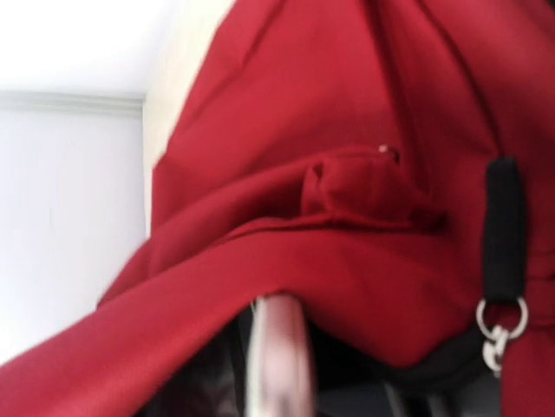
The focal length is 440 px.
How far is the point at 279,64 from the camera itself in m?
0.26

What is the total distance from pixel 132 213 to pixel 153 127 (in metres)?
0.19

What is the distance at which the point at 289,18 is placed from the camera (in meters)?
0.24

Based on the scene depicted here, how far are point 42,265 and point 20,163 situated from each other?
8.14 inches

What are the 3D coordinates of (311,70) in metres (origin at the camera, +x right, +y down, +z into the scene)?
(0.021, -0.074, 0.232)

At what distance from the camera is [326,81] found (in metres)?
0.22

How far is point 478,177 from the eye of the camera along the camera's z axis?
0.476 feet

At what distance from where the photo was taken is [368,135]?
7.11 inches

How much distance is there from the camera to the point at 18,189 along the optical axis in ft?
2.56

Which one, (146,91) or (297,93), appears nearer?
(297,93)

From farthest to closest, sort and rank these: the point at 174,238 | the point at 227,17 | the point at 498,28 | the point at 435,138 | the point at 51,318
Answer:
the point at 51,318 > the point at 227,17 > the point at 174,238 > the point at 435,138 > the point at 498,28

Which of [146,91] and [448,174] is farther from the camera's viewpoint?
[146,91]

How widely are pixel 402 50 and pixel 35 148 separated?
0.83m

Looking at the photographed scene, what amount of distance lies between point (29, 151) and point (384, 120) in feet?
2.72

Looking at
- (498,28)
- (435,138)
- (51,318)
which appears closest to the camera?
(498,28)

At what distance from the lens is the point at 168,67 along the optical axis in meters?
0.68

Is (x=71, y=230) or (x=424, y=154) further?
(x=71, y=230)

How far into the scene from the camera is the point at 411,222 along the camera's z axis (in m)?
0.16

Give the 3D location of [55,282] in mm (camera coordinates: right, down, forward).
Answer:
(-402, 137, 764)

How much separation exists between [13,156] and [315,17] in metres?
0.78

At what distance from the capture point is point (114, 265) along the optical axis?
2.704ft

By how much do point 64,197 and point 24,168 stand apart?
98 millimetres

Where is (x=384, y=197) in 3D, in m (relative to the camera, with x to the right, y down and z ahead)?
(0.039, -0.004, 0.152)
